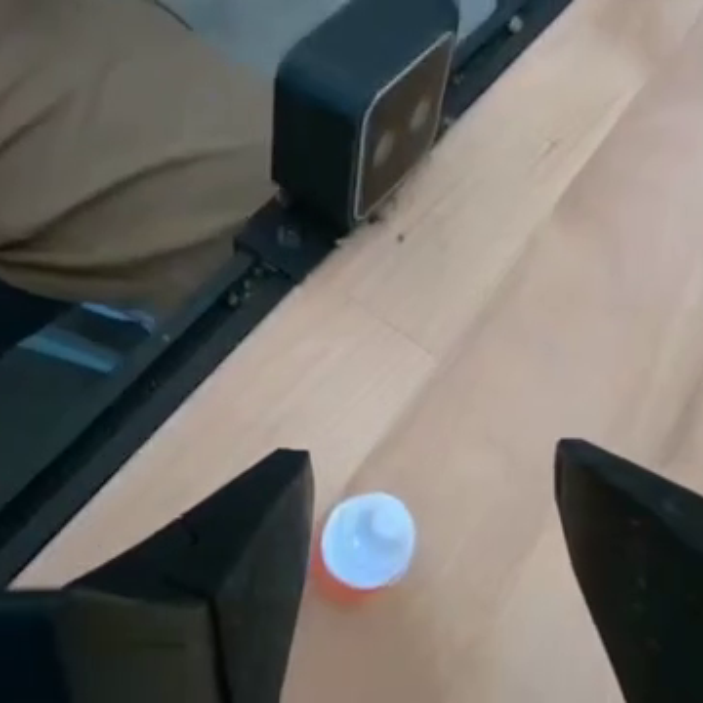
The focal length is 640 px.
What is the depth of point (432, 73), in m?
0.163
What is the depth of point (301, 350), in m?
0.171
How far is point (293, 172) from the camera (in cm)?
17.1
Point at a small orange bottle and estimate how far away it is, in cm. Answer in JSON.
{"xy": [364, 543], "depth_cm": 11.6}
